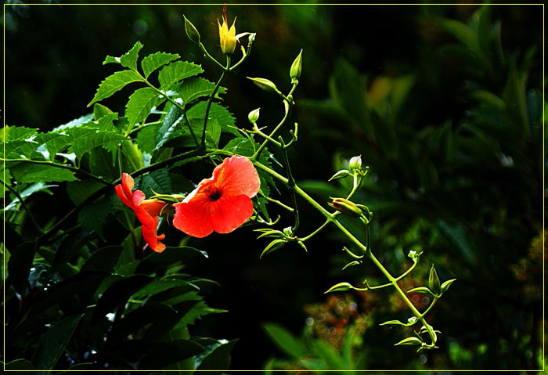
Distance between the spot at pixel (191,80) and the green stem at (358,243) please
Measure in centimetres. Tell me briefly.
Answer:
Around 18.6 centimeters.
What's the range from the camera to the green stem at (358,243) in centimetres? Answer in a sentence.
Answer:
That's 70.0 centimeters.
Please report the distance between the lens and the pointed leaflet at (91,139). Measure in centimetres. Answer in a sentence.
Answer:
The pointed leaflet at (91,139) sits about 75.9 centimeters away.
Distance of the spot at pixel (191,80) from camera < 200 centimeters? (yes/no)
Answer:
Yes.
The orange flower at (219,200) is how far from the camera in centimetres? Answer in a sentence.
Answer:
It's about 69.9 centimeters away.
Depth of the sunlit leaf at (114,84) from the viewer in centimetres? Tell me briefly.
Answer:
75.0 centimeters or so.
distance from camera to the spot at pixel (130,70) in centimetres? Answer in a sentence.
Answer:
I'd estimate 74.4 centimeters.
